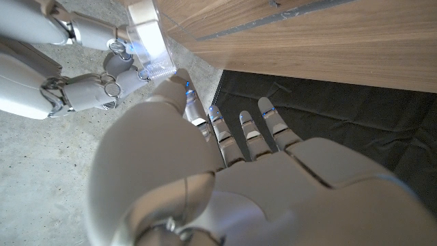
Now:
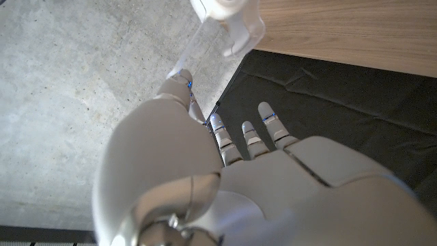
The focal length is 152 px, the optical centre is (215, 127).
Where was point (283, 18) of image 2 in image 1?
[252, 51]
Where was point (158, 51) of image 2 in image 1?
[139, 91]
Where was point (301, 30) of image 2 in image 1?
[269, 58]
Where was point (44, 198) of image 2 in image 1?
out of view
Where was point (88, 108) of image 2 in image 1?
[75, 165]
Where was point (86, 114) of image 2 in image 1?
[74, 171]
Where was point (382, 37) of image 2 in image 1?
[334, 63]
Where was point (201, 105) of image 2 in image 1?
hidden
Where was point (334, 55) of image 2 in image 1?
[300, 74]
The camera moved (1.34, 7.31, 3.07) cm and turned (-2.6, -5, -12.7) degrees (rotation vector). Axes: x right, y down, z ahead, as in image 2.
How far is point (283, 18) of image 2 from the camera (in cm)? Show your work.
Same point in image 1: (252, 51)
Lens distortion: small, but non-square pixels can throw off triangulation
Depth by eye: about 43.2 cm
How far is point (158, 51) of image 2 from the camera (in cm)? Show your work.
Same point in image 1: (139, 91)
Lens distortion: small, but non-square pixels can throw off triangulation
Depth by eye: about 76.6 cm
